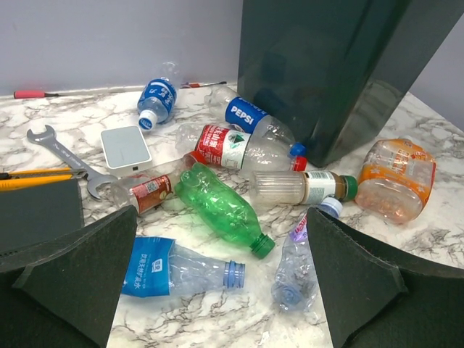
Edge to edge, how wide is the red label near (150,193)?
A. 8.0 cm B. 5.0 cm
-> B.
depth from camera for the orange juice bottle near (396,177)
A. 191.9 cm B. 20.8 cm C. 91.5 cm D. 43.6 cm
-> D.
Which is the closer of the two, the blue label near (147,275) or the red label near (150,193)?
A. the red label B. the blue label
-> B.
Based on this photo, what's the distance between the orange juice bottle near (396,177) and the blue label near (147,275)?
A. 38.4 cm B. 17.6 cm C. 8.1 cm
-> A.
